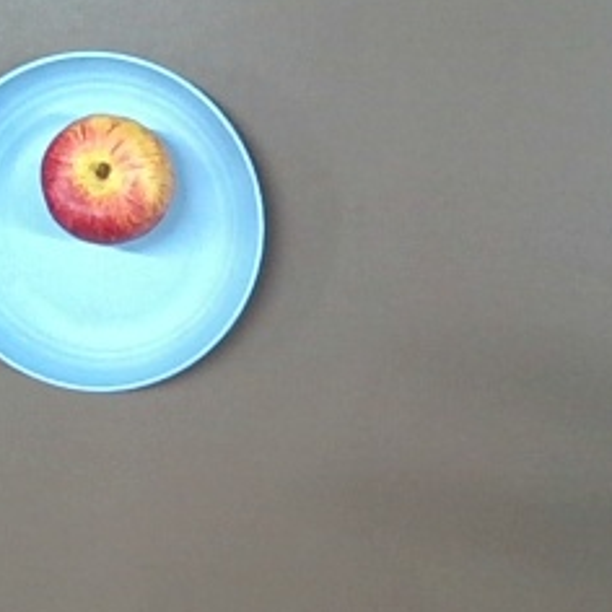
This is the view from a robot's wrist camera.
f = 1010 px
What distance is there between the small red-and-yellow apple at (105, 175) and the blue plate at (94, 317)? About 10.2 cm
Jaw opening for the small red-and-yellow apple? About 7.0 cm
What depth does the camera see the small red-and-yellow apple at? About 54.3 cm
From where this photo was taken, how far away is the blue plate? About 61.1 cm
